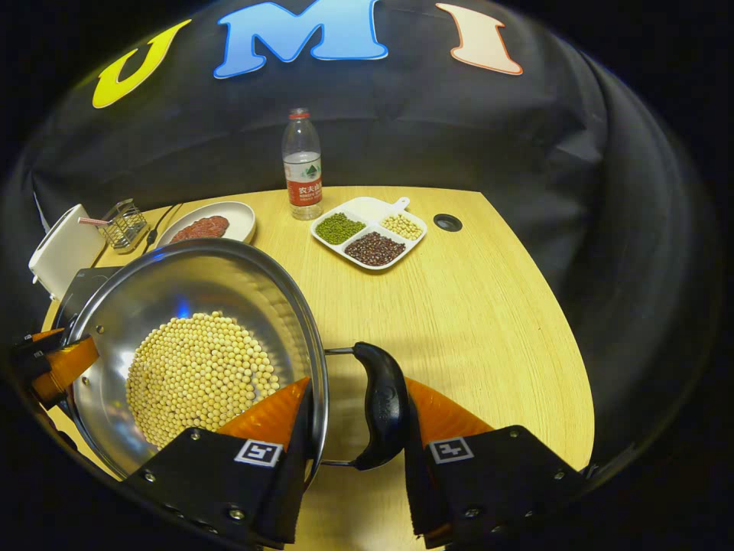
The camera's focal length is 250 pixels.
In this image, the depth of the pot at pixel (x=188, y=280) is roughly 18.6 cm.
Looking through the camera, pixel (x=392, y=337) is about 30.7 cm away.
The wooden table at pixel (x=472, y=321) has a depth from the camera of 32.3 cm.
The distance between the lens and pixel (x=258, y=225) is 47.5 cm.
